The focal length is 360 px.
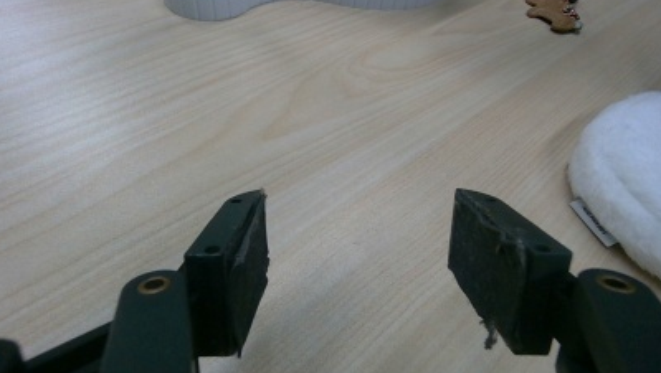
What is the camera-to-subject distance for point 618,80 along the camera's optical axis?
250 mm

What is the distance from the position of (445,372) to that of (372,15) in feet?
0.777

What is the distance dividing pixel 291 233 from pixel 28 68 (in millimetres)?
167

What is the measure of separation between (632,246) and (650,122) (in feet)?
0.201

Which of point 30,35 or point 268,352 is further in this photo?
point 30,35

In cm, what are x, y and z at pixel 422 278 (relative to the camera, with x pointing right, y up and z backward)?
(3.6, -3.6, -13.9)

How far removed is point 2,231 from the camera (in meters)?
0.129

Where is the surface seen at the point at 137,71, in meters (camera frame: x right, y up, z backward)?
(-0.104, 0.062, -0.193)

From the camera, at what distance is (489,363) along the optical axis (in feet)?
0.400

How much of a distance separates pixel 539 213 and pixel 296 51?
0.534 ft

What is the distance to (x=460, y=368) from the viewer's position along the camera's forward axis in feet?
0.393

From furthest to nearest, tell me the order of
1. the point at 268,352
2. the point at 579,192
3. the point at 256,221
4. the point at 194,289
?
the point at 579,192 → the point at 268,352 → the point at 256,221 → the point at 194,289

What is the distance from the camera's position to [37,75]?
7.19 inches

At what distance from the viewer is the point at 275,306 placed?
12.5cm

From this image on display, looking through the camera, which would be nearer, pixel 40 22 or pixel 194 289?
pixel 194 289

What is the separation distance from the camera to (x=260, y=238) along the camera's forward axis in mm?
92

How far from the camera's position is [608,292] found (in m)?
0.061

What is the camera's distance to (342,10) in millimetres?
262

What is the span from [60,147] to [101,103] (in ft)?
0.103

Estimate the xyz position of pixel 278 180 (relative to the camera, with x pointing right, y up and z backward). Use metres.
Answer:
(-0.023, 0.002, -0.159)

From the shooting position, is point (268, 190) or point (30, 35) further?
point (30, 35)

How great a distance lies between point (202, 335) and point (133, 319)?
0.054ft

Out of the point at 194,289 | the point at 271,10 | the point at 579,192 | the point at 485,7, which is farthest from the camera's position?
the point at 485,7
